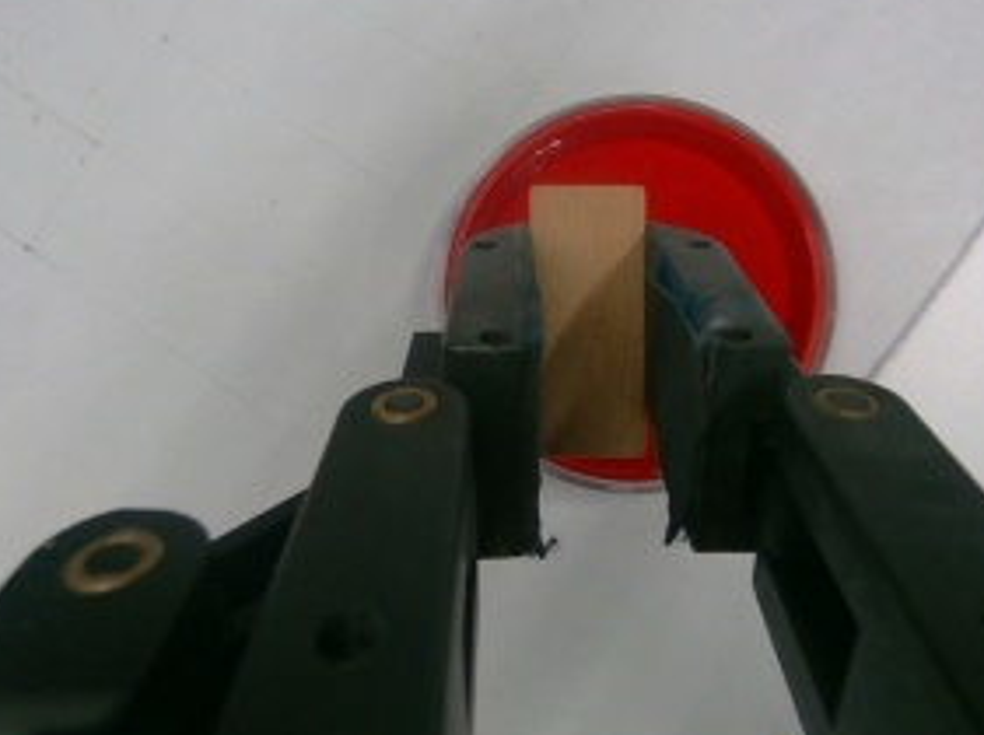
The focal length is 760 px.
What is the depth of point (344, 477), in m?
0.06
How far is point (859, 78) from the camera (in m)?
0.16
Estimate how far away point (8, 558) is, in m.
0.18
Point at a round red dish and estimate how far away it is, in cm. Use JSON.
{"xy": [653, 141], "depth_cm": 15.4}
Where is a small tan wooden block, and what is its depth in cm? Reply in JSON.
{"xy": [586, 215], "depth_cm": 10.0}
